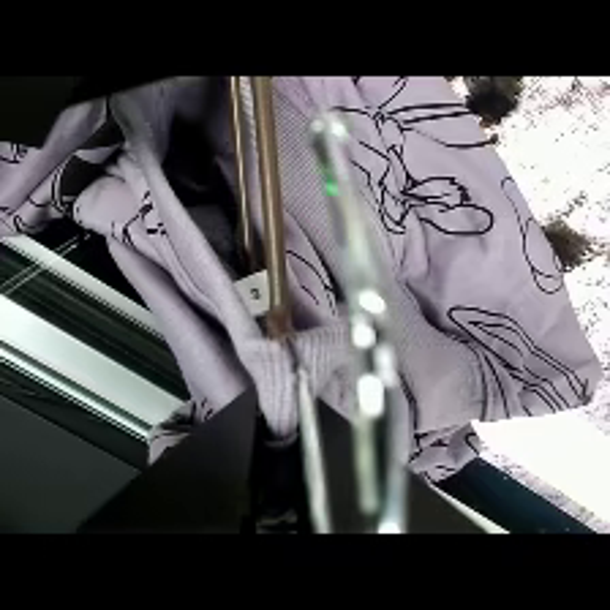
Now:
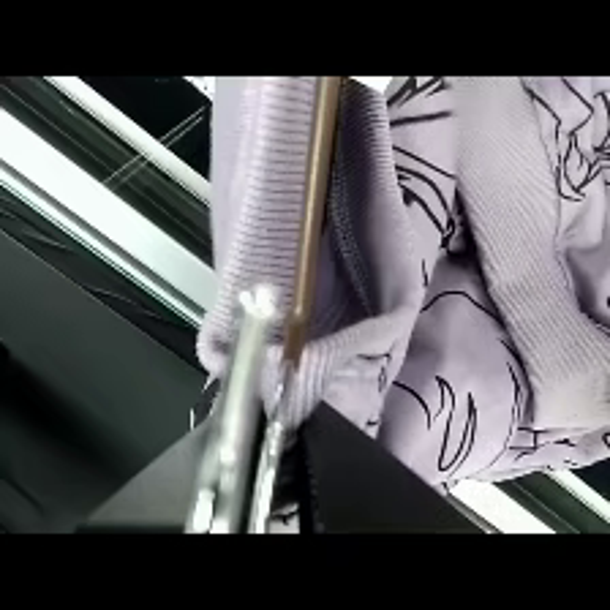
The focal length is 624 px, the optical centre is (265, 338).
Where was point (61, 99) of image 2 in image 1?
out of view
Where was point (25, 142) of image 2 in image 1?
out of view
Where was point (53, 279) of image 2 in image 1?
out of view
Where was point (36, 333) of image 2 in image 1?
out of view
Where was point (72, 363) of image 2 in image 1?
out of view
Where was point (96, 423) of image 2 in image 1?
out of view
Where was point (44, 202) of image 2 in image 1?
out of view
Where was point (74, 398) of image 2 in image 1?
out of view
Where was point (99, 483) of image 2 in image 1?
[0, 587]
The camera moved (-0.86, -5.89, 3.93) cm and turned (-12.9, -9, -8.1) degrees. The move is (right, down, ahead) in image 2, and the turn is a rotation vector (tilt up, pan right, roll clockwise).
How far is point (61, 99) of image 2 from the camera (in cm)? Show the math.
Same point in image 1: out of view, so can't triangulate
Estimated depth ≈ 36.7 cm
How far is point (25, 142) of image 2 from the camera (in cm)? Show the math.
Same point in image 1: out of view, so can't triangulate
Estimated depth ≈ 38.0 cm
